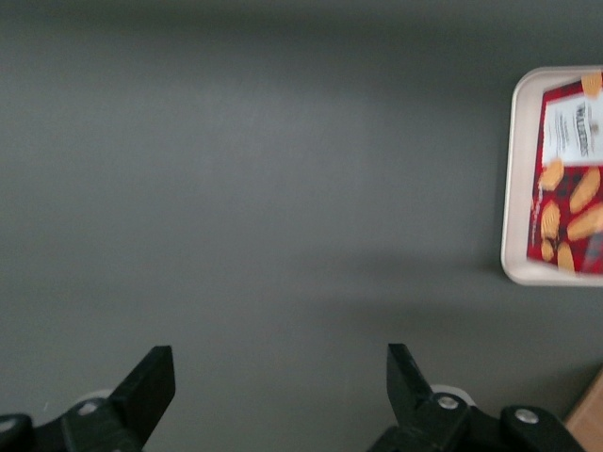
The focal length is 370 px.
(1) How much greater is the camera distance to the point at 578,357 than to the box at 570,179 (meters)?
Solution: 0.076 m
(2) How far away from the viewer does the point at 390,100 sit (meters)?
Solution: 0.461 m
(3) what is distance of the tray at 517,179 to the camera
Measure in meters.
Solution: 0.466 m
